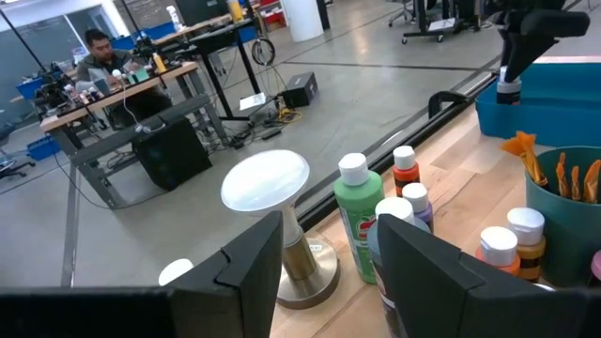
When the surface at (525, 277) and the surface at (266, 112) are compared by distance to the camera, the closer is the surface at (525, 277).
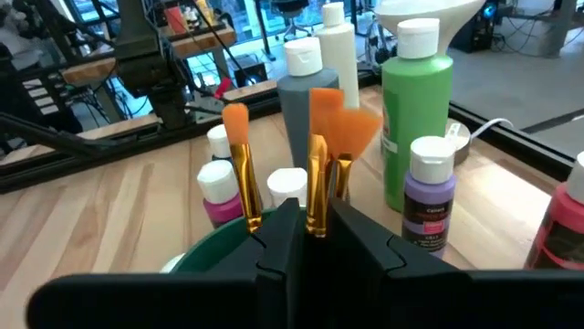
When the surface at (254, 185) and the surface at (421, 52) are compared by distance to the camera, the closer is the surface at (254, 185).
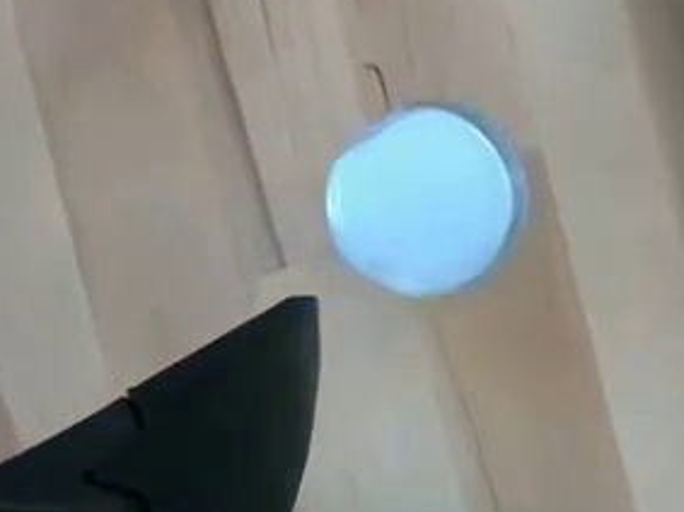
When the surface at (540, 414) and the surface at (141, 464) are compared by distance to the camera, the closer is the surface at (141, 464).
